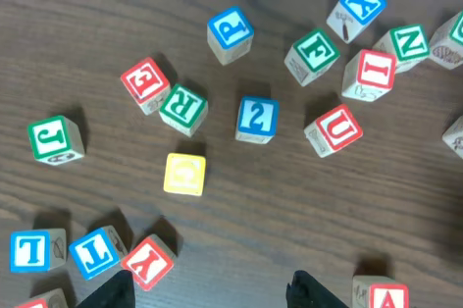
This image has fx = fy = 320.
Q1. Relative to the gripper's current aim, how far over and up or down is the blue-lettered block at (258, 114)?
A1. 40 millimeters to the right, 5 millimeters up

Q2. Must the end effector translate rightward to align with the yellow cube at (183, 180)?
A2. no

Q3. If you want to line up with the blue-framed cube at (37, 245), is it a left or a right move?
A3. left

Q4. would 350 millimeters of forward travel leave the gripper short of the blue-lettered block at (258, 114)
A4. no

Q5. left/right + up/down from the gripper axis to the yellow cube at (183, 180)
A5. 19 millimeters to the left, 40 millimeters down

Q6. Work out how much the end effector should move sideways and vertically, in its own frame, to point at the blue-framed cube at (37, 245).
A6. 130 millimeters to the left, 82 millimeters down

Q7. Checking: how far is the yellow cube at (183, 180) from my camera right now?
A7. 248 millimeters

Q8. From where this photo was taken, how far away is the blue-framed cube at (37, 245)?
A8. 242 millimeters

